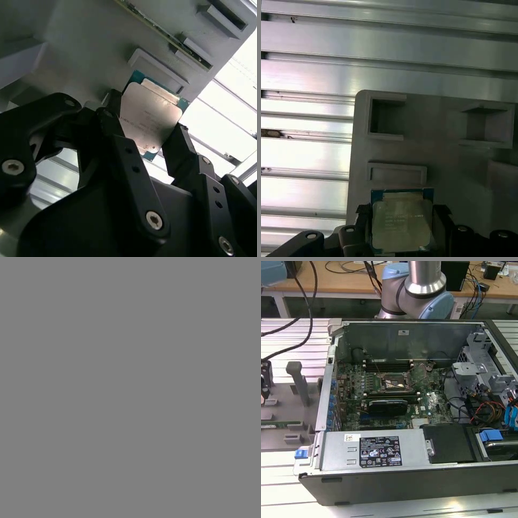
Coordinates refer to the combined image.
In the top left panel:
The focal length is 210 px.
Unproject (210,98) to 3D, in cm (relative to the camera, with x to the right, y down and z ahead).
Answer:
(8.3, -3.0, 21.1)

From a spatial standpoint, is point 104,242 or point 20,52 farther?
point 20,52

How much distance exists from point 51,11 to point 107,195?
0.542 ft

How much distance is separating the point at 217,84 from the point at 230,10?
72mm

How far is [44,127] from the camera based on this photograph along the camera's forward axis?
0.087m

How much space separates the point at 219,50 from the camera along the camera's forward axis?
0.594ft

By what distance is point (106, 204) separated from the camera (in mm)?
70

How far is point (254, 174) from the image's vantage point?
0.255 metres

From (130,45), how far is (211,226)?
0.157 metres

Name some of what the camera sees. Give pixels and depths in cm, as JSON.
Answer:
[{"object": "cpu", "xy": [150, 118], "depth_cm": 14.3}]

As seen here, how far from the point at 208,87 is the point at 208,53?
3.5 cm

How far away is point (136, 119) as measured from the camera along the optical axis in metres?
0.144

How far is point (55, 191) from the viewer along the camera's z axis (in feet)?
0.936

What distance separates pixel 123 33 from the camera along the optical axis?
0.179 meters

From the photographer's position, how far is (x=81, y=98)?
0.210 meters

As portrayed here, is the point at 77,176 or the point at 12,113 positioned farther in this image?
the point at 77,176

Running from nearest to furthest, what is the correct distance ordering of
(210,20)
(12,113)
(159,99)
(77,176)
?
(12,113)
(159,99)
(210,20)
(77,176)

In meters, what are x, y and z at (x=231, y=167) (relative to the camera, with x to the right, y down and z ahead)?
(0.125, 0.048, 0.254)
